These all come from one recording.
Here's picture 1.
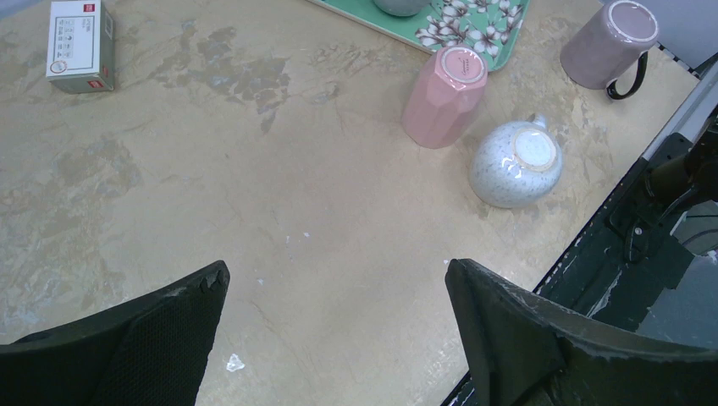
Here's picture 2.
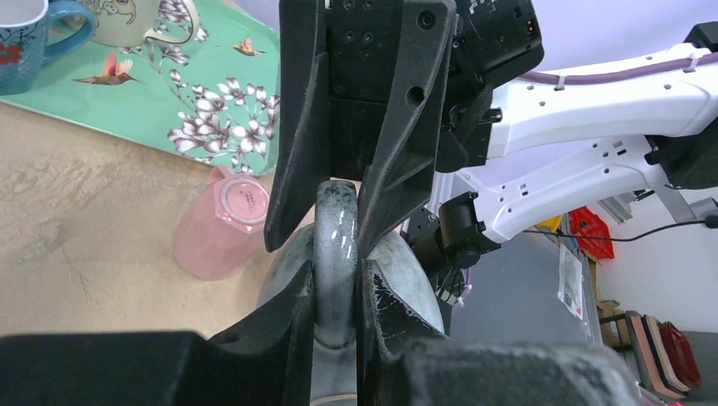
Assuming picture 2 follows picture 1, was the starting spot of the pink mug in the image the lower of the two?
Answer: No.
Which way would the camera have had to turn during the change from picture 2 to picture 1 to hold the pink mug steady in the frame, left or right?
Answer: Right.
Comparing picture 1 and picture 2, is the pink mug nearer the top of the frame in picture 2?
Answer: No.
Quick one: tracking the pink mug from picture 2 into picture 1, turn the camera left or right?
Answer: Right.
